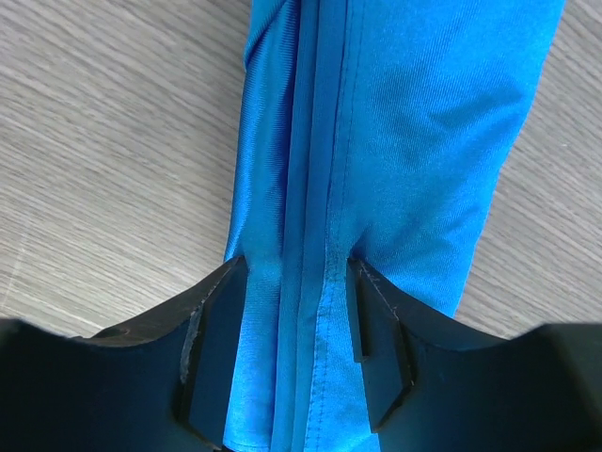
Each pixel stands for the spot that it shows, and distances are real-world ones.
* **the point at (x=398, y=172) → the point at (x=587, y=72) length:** 6.9 cm
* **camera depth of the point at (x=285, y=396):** 17.0 cm
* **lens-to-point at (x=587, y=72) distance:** 12.2 cm
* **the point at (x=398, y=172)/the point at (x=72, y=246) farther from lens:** the point at (x=72, y=246)
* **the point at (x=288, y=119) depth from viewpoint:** 12.7 cm
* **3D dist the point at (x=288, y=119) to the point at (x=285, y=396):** 12.4 cm
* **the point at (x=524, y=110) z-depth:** 12.6 cm
